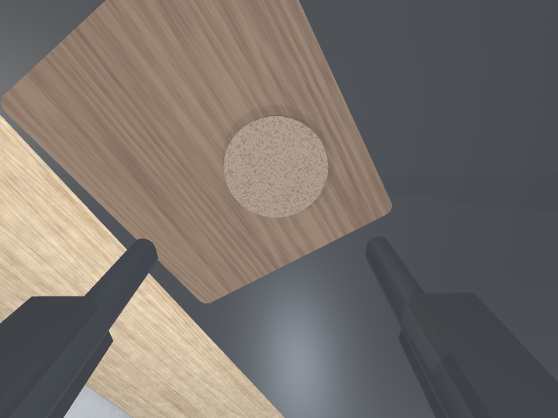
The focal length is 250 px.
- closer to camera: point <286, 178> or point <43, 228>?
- point <286, 178>
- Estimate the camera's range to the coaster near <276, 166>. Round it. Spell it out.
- twenty-three centimetres
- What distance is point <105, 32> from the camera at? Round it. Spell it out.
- eighteen centimetres
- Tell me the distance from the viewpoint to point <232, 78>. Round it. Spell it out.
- twenty centimetres
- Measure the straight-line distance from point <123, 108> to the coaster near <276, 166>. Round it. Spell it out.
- fourteen centimetres
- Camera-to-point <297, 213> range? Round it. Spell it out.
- twenty-five centimetres
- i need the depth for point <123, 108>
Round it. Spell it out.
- twenty-one centimetres
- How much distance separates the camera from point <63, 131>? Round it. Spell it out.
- twenty-one centimetres
